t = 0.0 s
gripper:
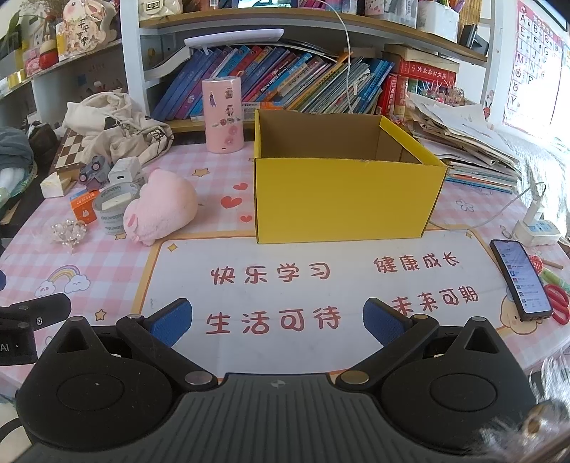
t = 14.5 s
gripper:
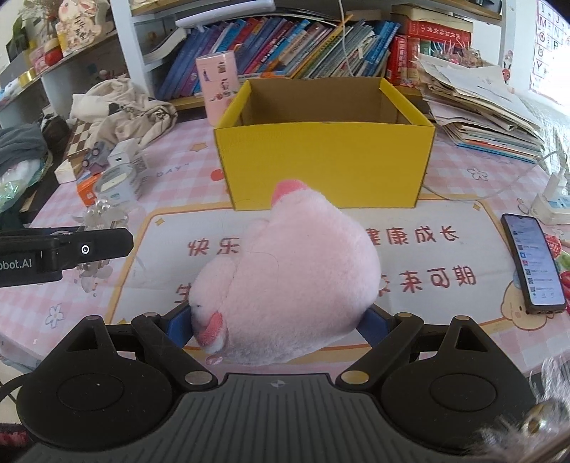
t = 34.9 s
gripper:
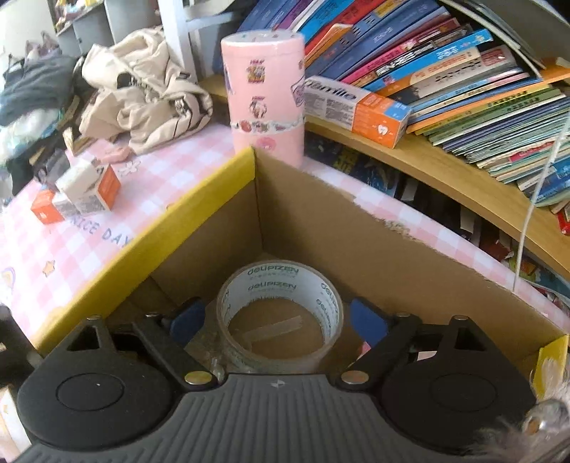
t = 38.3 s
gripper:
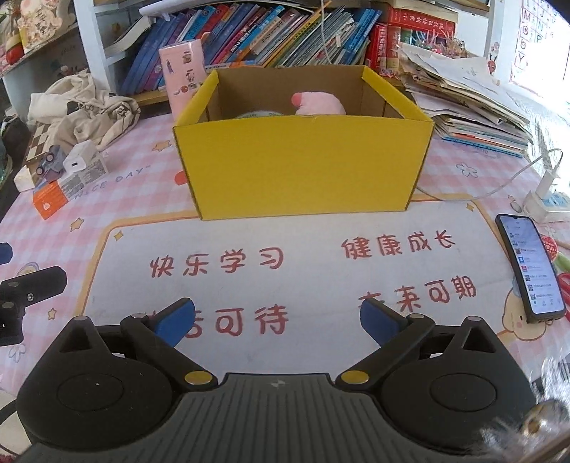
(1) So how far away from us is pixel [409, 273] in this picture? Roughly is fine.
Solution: 24 cm.
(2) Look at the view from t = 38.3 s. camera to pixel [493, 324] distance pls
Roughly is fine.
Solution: 19 cm.
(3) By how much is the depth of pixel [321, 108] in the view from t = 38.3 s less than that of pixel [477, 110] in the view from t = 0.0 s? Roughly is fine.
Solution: 21 cm.
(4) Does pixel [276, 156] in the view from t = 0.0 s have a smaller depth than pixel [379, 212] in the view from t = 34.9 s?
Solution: No.
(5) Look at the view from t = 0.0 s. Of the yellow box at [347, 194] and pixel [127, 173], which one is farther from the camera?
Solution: Pixel [127, 173].
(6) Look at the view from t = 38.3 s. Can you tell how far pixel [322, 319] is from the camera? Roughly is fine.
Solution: 22 cm.
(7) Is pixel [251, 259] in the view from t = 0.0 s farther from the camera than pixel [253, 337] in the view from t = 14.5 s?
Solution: Yes.
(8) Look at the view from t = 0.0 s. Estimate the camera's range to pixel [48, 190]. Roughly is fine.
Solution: 43 cm.
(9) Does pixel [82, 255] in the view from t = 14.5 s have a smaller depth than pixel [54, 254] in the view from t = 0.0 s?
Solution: Yes.
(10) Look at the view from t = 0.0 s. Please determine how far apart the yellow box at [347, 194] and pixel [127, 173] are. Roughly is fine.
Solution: 34 cm.
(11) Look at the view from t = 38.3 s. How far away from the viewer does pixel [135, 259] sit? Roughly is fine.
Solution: 27 cm.
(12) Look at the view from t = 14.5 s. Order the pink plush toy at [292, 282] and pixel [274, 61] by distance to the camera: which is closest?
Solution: The pink plush toy at [292, 282].
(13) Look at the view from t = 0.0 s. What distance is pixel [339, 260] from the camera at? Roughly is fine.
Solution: 33 cm.
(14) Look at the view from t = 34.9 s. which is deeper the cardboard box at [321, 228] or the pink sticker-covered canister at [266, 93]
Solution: The pink sticker-covered canister.
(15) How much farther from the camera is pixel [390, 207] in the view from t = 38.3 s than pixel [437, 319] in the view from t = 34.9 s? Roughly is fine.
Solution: 14 cm.
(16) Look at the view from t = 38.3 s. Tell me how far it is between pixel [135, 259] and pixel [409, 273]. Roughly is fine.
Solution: 29 cm.
